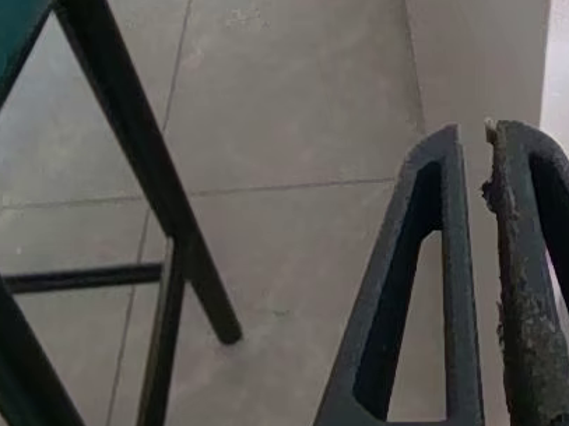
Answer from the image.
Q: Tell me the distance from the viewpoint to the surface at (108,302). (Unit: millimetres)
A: 1065
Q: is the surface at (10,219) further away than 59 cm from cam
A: Yes
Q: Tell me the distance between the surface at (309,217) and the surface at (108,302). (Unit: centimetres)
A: 25.5
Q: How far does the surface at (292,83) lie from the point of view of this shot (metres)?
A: 1.336
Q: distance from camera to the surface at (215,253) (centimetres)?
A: 110.3
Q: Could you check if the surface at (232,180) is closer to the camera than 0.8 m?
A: No
